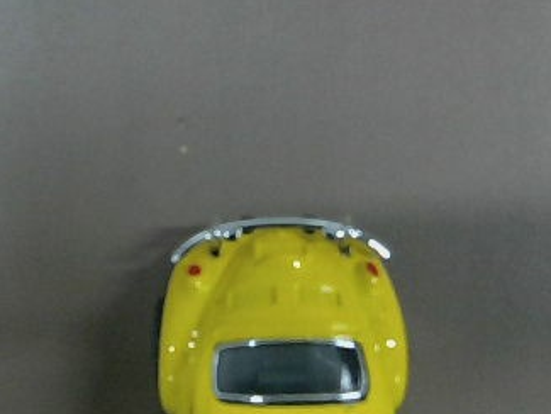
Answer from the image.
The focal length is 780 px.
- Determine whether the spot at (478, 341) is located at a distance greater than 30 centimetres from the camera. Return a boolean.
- False
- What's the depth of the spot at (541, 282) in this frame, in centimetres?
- Its depth is about 17.0 centimetres.
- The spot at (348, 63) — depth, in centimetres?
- I'd say 16.2 centimetres.
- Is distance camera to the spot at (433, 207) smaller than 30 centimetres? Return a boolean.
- True
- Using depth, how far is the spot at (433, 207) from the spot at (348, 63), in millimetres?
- Roughly 35 millimetres in a straight line.
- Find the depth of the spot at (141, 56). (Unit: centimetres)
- About 15.8 centimetres.
